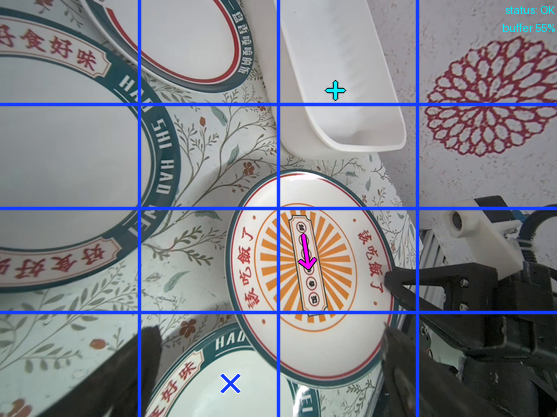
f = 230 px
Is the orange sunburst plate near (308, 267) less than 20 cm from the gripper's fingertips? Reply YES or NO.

YES

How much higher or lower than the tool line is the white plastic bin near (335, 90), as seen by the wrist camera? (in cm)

Moving 7.4 cm up aligns it.

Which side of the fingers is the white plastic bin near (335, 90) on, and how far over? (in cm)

Close to 10.7 cm right.

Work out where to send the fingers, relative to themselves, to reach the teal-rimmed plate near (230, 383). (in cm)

Looks like 3.9 cm left, 14.1 cm down and 5.8 cm forward.

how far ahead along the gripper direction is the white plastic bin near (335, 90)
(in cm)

Estimated 38.4 cm.

